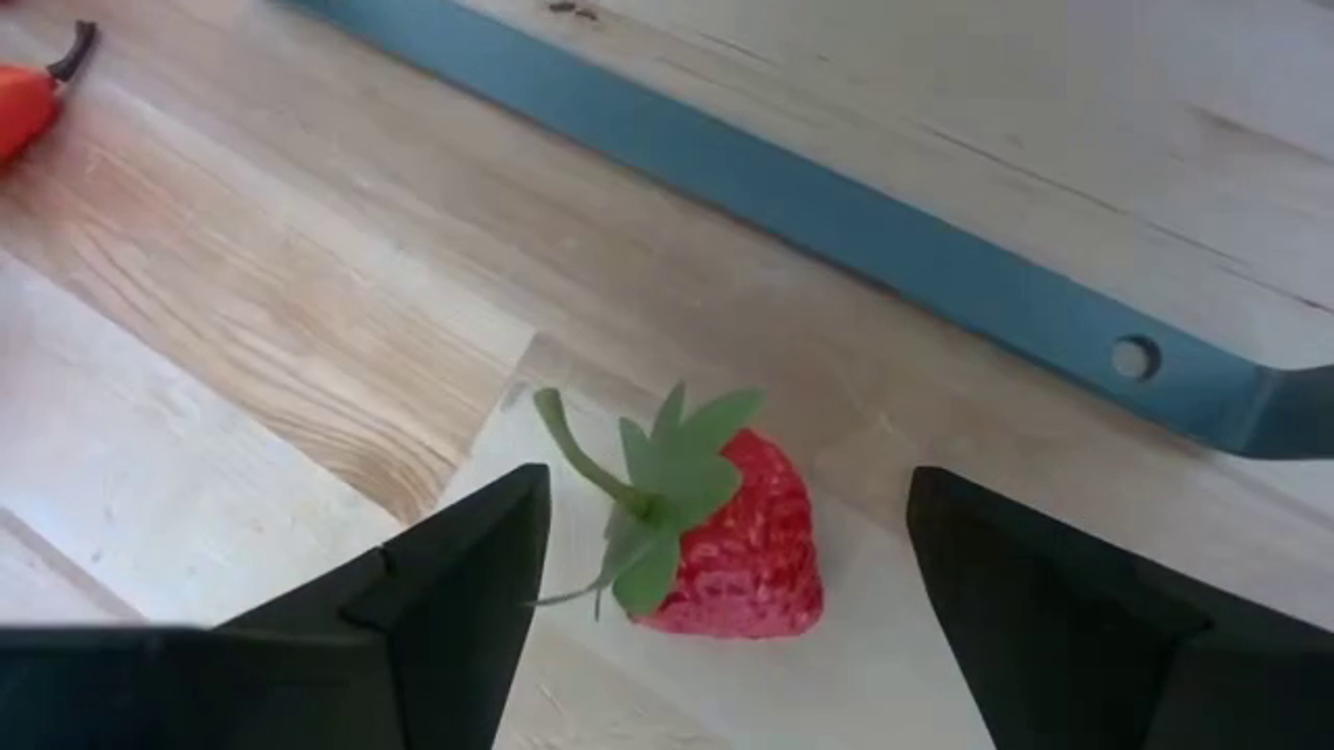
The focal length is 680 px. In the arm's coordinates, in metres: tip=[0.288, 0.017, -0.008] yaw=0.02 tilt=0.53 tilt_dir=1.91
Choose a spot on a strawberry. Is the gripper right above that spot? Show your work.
Strawberry: pixel (711, 573)
Going straight down, the gripper lands at: (733, 491)
Gap right in the image ≈ -0.003 m
Gap up in the image ≈ -0.012 m
Image right, in the arm's axes = (cos(yaw), sin(yaw)) = (cos(0.02), sin(0.02)) = (1.000, 0.020)
Image up, in the arm's axes = (-sin(yaw), cos(yaw)) = (-0.020, 1.000)
Move = gap right × image right + gap up × image up = -0.003 × (1.000, 0.020) + (-0.012) × (-0.020, 1.000) = (-0.003, -0.012) m
Goal = tip + move = (0.288, 0.017) + (-0.003, -0.012) = (0.285, 0.005) m
Length of the move = √((-0.003)² + (-0.012)²) = 0.012 m
Lined up (within 0.02 m)? 0.012 < 0.02, so yes
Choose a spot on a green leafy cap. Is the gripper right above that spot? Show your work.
Green leafy cap: pixel (682, 486)
Going straight down, the gripper lands at: (733, 491)
Gap right in the image ≈ -0.008 m
Gap up in the image ≈ 0.001 m
Image right, in the arm's axes = (cos(yaw), sin(yaw)) = (cos(0.02), sin(0.02)) = (1.000, 0.020)
Image up, in the arm's axes = (-sin(yaw), cos(yaw)) = (-0.020, 1.000)
Move = gap right × image right + gap up × image up = -0.008 × (1.000, 0.020) + 0.001 × (-0.020, 1.000) = (-0.008, 0.001) m
Goal = tip + move = (0.288, 0.017) + (-0.008, 0.001) = (0.280, 0.018) m
Length of the move = √((-0.008)² + 0.001²) = 0.008 m
Lined up (within 0.02 m)? 0.008 < 0.02, so yes
